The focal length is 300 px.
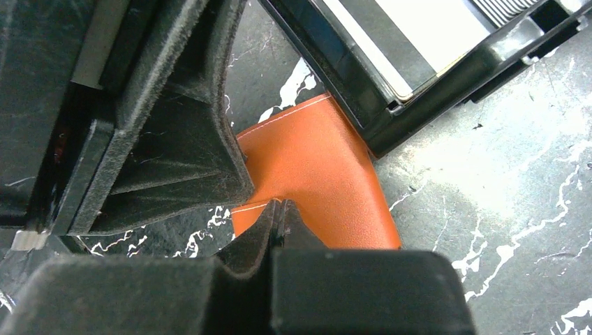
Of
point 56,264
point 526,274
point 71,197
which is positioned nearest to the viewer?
point 56,264

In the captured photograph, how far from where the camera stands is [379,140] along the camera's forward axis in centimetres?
12.8

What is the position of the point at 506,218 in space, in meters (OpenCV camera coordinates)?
(0.104, 0.024, 0.149)

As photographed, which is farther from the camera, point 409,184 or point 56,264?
point 409,184

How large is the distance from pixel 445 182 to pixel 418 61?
6.3 centimetres

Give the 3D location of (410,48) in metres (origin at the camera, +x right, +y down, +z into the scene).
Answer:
(0.052, -0.056, 0.137)

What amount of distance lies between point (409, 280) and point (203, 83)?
0.07 metres

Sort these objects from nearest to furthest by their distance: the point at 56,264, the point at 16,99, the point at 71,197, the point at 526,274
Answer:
the point at 56,264, the point at 16,99, the point at 71,197, the point at 526,274

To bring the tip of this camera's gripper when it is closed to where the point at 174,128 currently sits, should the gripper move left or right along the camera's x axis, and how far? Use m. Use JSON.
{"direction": "left", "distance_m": 0.033}

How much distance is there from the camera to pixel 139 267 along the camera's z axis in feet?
0.11

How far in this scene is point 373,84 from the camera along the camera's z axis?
12.4cm

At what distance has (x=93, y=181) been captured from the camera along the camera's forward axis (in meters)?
0.08

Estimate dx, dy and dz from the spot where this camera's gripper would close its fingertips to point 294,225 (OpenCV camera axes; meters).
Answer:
(0.007, 0.001, -0.044)

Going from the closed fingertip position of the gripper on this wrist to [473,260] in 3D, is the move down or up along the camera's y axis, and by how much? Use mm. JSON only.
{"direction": "down", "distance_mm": 28}

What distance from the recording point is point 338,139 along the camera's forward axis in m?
0.15

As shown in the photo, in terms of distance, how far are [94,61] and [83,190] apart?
0.04 meters

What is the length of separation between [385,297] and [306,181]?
0.13 m

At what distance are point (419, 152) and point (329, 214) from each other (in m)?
0.06

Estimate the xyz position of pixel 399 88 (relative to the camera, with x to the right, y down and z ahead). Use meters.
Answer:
(0.047, -0.037, 0.136)

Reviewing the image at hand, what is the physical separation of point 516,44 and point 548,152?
0.09 meters

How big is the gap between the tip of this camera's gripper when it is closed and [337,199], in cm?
2.9

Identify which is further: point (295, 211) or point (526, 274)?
point (526, 274)

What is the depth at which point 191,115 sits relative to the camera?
0.322ft

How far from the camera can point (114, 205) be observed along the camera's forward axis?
0.355 ft

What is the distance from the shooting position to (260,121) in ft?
0.60

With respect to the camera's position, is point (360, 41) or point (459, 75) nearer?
point (459, 75)

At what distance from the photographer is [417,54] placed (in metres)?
0.14
